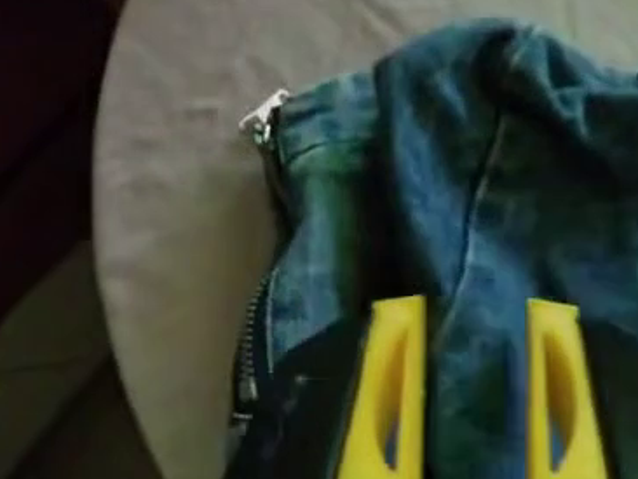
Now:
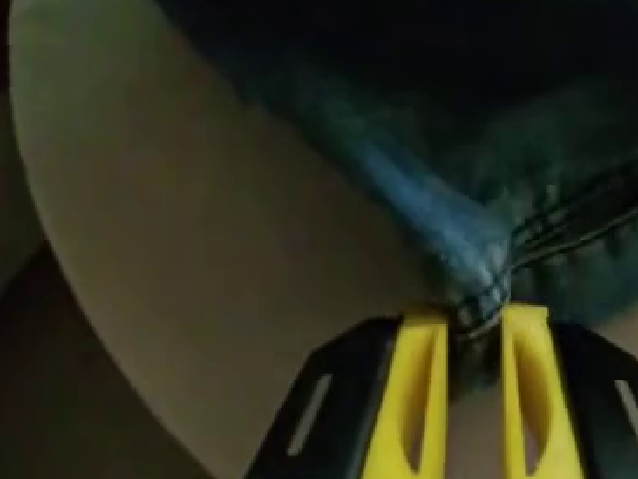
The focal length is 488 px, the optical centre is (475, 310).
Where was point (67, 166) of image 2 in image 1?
[185, 439]
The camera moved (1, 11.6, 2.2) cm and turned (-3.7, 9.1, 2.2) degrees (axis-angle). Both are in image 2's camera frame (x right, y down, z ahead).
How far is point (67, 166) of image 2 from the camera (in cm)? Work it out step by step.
Same point in image 1: (185, 439)
Lens distortion: too large to triangulate
Depth by eye ~ 16.0 cm
